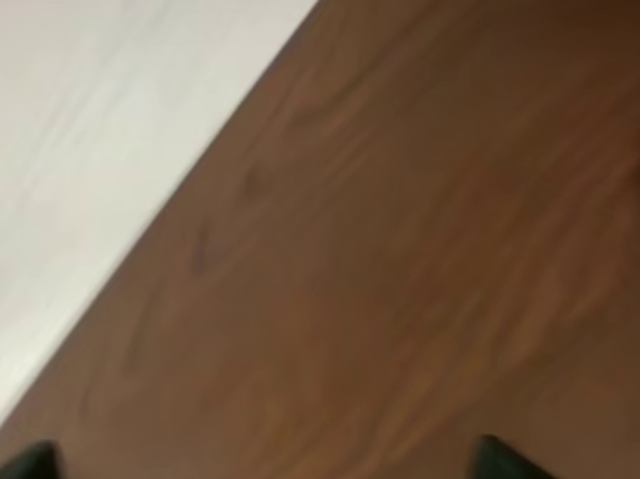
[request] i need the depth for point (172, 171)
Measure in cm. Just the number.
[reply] 59.2
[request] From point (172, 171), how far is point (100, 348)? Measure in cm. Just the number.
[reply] 22.6
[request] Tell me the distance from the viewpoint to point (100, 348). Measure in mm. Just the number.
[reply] 646
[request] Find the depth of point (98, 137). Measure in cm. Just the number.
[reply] 51.7
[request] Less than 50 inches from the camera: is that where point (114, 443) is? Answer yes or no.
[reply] yes
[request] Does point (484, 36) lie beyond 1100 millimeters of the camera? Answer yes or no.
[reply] no
